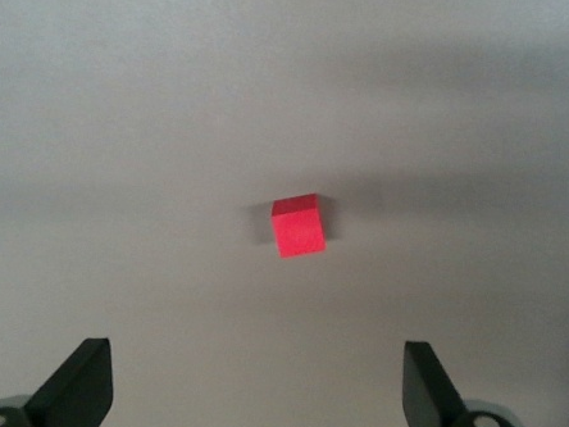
Prompt: How far is the red cube at (296,226) from the point at (418,331)? In meters, please.
Response: ~0.153 metres

Prompt: Camera-to-point at (497,216) range? In meters, please.
Response: Estimated at 0.383 metres.

Prompt: i need the depth for the point at (368,303)
In meters, please.
Response: Its depth is about 0.416 metres.

Prompt: checking depth order, the point at (189,10) or the point at (136,298) nearer the camera?
Response: The nearer one is the point at (189,10).

Prompt: is the point at (550,114) nearer to camera compared to the point at (418,331)
Answer yes or no.
Response: Yes

